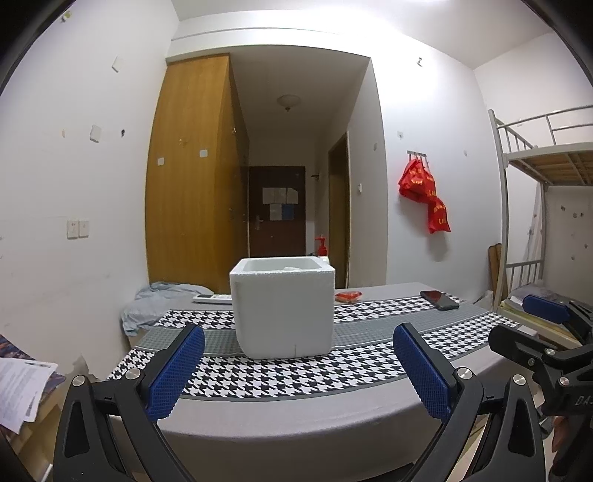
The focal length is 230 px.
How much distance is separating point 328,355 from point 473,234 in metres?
2.156

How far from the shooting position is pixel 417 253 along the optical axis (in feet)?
5.461

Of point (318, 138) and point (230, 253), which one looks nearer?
point (230, 253)

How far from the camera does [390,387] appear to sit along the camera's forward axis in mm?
287

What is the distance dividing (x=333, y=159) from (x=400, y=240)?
1830mm

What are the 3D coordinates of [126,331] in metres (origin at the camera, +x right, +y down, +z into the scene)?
(-1.020, 0.435, 1.021)

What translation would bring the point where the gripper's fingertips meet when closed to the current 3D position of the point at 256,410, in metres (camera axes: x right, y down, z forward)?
(-0.056, 0.169, 0.123)

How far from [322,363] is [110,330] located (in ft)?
4.278

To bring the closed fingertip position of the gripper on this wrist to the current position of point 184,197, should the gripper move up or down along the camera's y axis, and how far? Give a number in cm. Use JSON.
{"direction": "up", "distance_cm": 48.5}

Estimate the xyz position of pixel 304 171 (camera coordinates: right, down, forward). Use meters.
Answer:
(0.121, -1.626, 4.045)

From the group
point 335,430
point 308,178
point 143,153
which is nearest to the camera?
point 335,430

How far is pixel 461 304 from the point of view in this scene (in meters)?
0.581

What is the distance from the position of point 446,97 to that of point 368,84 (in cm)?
85.3

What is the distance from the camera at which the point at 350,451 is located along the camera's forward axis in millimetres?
219

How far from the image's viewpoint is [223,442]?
0.197 m

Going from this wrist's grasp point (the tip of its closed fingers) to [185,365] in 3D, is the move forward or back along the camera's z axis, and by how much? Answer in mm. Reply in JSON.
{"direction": "back", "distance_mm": 44}

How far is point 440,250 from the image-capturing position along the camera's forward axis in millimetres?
1693

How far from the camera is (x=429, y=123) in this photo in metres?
1.525

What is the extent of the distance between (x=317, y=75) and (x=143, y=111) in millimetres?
1719

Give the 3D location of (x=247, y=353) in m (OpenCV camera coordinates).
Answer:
(-0.090, 0.170, 0.376)

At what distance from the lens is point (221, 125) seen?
59.69 inches

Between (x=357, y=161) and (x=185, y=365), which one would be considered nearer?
(x=185, y=365)

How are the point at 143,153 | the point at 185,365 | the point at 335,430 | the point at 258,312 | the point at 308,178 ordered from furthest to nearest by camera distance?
1. the point at 308,178
2. the point at 143,153
3. the point at 258,312
4. the point at 335,430
5. the point at 185,365

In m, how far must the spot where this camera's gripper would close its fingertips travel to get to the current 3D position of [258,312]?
0.250

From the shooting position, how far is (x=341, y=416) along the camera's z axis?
0.785 ft

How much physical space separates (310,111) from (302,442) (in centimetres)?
337.7

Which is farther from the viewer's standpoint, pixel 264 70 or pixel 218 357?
pixel 264 70
